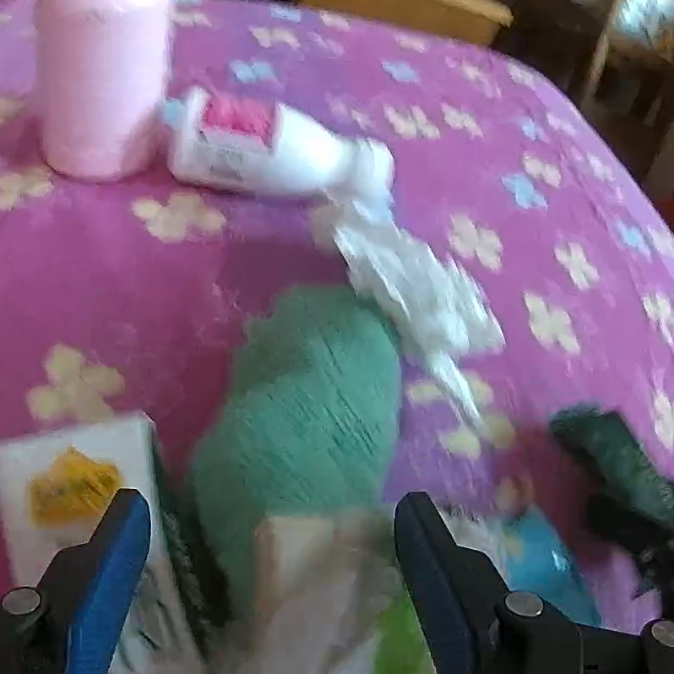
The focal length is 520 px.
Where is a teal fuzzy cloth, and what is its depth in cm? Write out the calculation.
Pixel: (304, 431)
Endpoints: (215, 420), (382, 489)
Span in pixels = √((382 - 215)² + (489 - 420)²) = 181 px
True span ≈ 5.3 cm
Depth = focal length × true span / span in pixels = 520 × 5.3 / 181 = 15.2 cm
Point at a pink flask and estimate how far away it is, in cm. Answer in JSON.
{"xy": [102, 11], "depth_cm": 17.5}
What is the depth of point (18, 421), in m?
0.174
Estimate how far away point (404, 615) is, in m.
0.108
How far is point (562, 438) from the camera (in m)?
0.196
